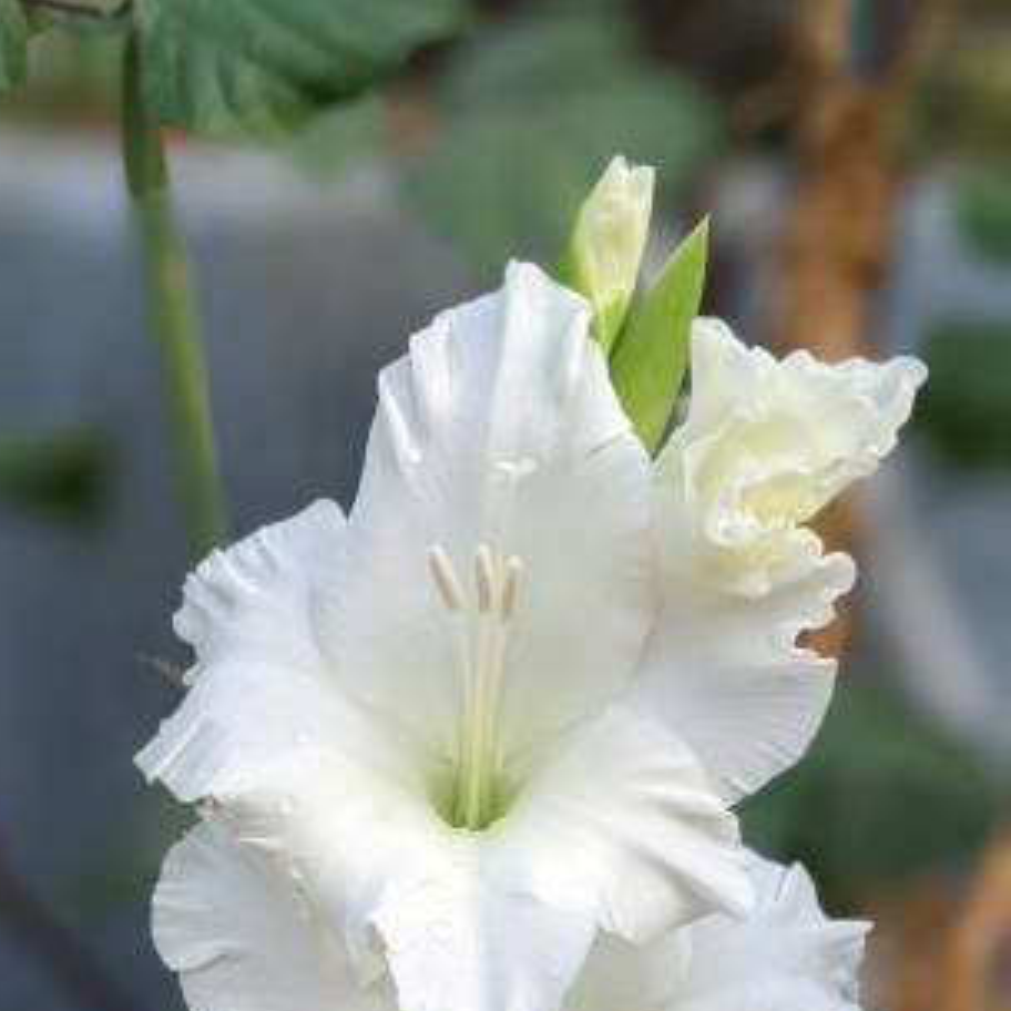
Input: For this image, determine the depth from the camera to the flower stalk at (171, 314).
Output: Its depth is about 638 mm.
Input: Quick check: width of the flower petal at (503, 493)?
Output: 36 mm wide.
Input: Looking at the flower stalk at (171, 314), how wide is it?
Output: Roughly 6 mm.
